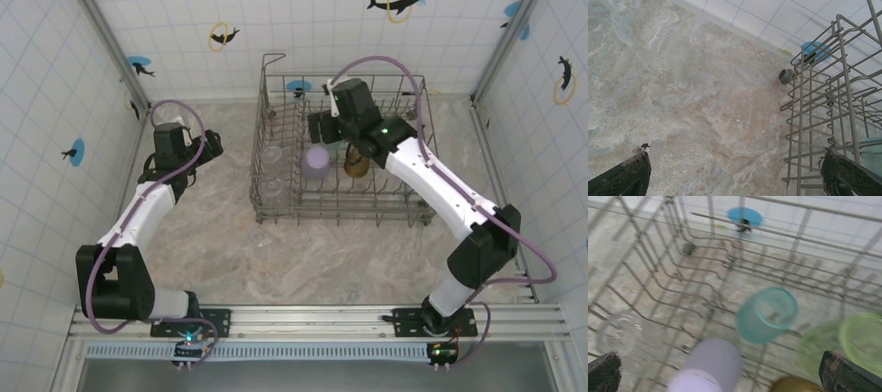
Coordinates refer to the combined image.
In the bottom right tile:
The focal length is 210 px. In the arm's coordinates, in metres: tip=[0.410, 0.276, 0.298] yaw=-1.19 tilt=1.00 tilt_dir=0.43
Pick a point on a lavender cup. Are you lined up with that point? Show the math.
Lavender cup: at (702, 380)
Spot straight below the gripper: (728, 389)
Error right in the picture ≈ -0.024 m
Error up in the picture ≈ 0.007 m
Picture right, in the arm's axes = (cos(yaw), sin(yaw)) = (cos(-1.19), sin(-1.19)) = (0.372, -0.928)
Picture up, in the arm's axes = (-sin(yaw), cos(yaw)) = (0.928, 0.372)
Move = error right * picture right + error up * picture up = -0.024 * (0.372, -0.928) + 0.007 * (0.928, 0.372) = (-0.002, 0.025) m
Target = tip + move = (0.410, 0.276) + (-0.002, 0.025) = (0.408, 0.301) m
Distance to move = sqrt((-0.002)^2 + 0.025^2) = 0.025 m
Lined up (within 0.02 m)? 0.025 >= 0.02, so no
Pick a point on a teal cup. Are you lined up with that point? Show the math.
Teal cup: at (767, 315)
Spot straight below the gripper: (728, 389)
Error right in the picture ≈ 0.050 m
Error up in the picture ≈ 0.084 m
Picture right, in the arm's axes = (cos(yaw), sin(yaw)) = (cos(-1.19), sin(-1.19)) = (0.372, -0.928)
Picture up, in the arm's axes = (-sin(yaw), cos(yaw)) = (0.928, 0.372)
Move = error right * picture right + error up * picture up = 0.050 * (0.372, -0.928) + 0.084 * (0.928, 0.372) = (0.097, -0.015) m
Target = tip + move = (0.410, 0.276) + (0.097, -0.015) = (0.507, 0.261) m
Distance to move = sqrt(0.097^2 + (-0.015)^2) = 0.098 m
Lined up (within 0.02 m)? 0.098 >= 0.02, so no
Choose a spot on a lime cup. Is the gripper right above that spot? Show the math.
Lime cup: at (863, 337)
Spot straight below the gripper: (728, 389)
Error right in the picture ≈ 0.134 m
Error up in the picture ≈ 0.042 m
Picture right, in the arm's axes = (cos(yaw), sin(yaw)) = (cos(-1.19), sin(-1.19)) = (0.372, -0.928)
Picture up, in the arm's axes = (-sin(yaw), cos(yaw)) = (0.928, 0.372)
Move = error right * picture right + error up * picture up = 0.134 * (0.372, -0.928) + 0.042 * (0.928, 0.372) = (0.089, -0.109) m
Target = tip + move = (0.410, 0.276) + (0.089, -0.109) = (0.499, 0.167) m
Distance to move = sqrt(0.089^2 + (-0.109)^2) = 0.141 m
Lined up (within 0.02 m)? 0.141 >= 0.02, so no
